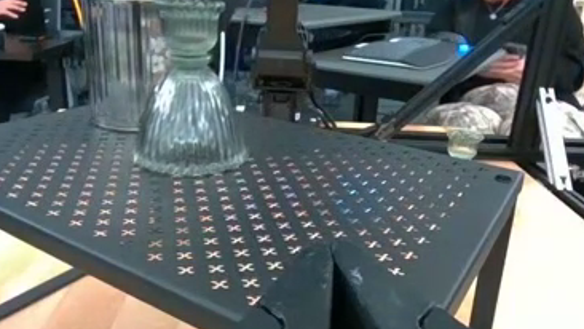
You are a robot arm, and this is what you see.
(1) Could you estimate how far the silver can-like holder near (128,53) is from the camera?
Solution: It's 34.1 cm away.
(2) So how far away from us is the spot at pixel (149,152) in this picture?
Solution: I'd say 27.9 cm.
(3) How far does the spot at pixel (163,281) lie from the point of view of this shot?
Solution: It's roughly 18.0 cm from the lens.
(4) Compute the depth of the spot at pixel (438,184) in camera coordinates.
Solution: That's 26.5 cm.
(5) How far away from the viewer does the spot at pixel (369,323) sit?
Solution: It's roughly 7.3 cm from the lens.
(6) Between the spot at pixel (536,273) and the spot at pixel (209,189), which is further from where the shot was taken?
Solution: I think the spot at pixel (536,273).
